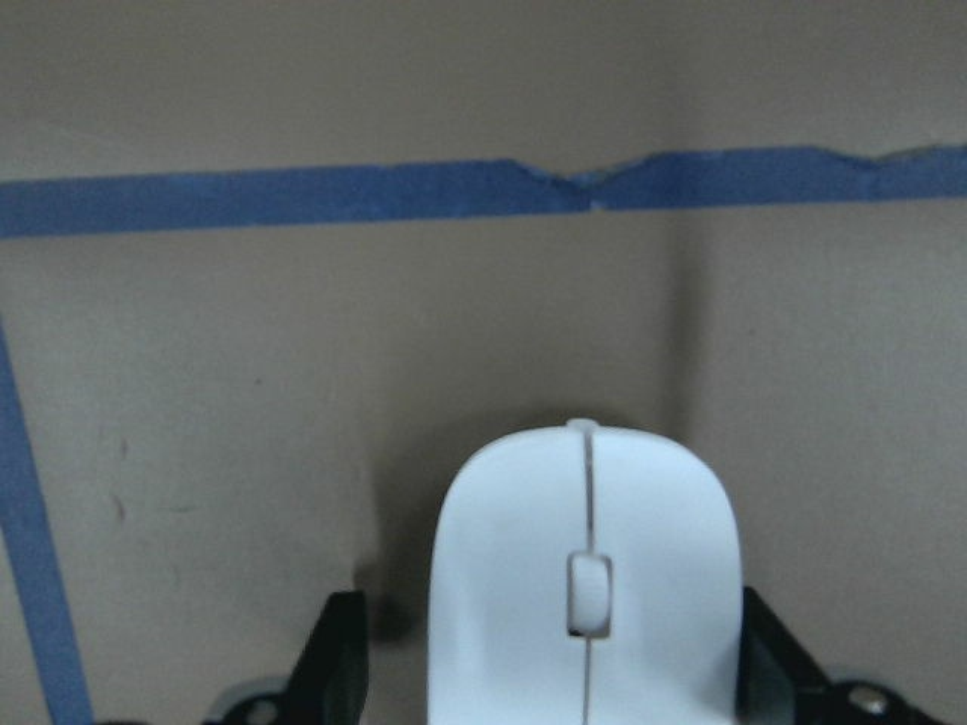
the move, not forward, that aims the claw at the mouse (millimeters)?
right by 6 millimeters, up by 24 millimeters
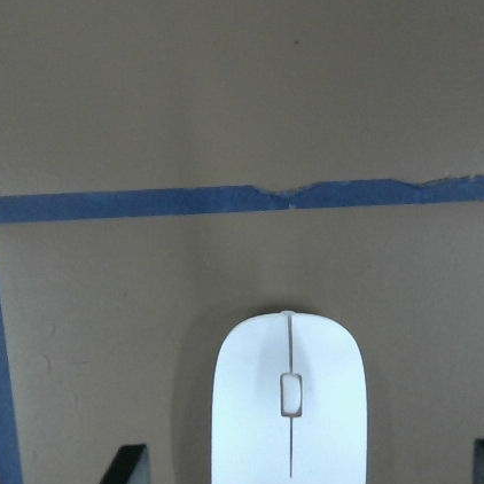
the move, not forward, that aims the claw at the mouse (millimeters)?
left by 4 millimeters, up by 2 millimeters
